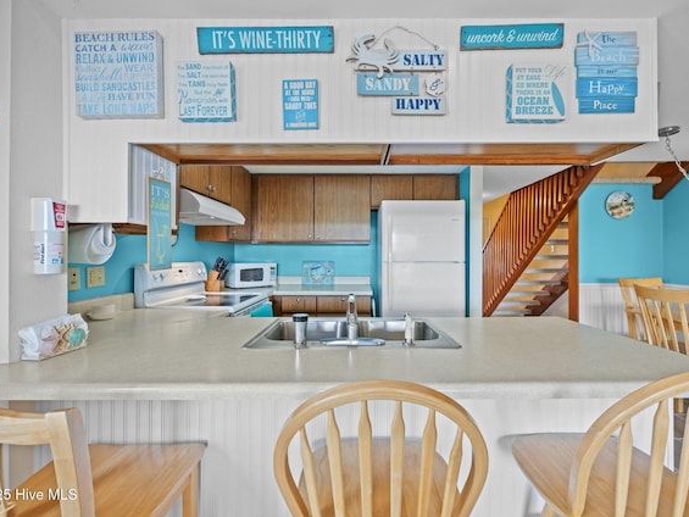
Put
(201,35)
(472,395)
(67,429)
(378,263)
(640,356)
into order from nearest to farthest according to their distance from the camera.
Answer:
(67,429), (472,395), (640,356), (201,35), (378,263)

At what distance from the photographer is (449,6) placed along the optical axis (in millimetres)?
1413

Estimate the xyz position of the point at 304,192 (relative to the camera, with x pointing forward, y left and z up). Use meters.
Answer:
(4.14, 0.41, 0.69)

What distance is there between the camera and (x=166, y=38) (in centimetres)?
154

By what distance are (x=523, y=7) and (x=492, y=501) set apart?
1745mm

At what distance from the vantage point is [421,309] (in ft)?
11.5

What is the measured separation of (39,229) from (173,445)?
82 cm

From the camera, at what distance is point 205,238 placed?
3478 mm

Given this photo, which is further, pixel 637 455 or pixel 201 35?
pixel 201 35

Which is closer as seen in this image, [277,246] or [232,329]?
[232,329]

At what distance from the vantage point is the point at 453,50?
1495 mm

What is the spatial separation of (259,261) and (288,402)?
129 inches

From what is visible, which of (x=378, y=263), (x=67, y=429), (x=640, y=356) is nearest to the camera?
(x=67, y=429)

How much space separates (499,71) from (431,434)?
52.9 inches

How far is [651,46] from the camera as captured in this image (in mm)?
1462

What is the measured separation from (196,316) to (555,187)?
432 centimetres

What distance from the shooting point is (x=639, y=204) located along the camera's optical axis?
477 cm

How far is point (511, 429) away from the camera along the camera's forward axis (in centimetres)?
134

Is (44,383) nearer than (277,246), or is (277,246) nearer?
(44,383)

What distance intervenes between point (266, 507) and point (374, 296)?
3127mm

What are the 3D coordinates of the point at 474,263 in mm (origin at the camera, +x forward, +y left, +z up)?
(3642, -1202, -51)

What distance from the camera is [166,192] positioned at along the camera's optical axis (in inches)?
69.6

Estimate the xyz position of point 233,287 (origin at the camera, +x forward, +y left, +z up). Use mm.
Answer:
(3858, 1058, -274)
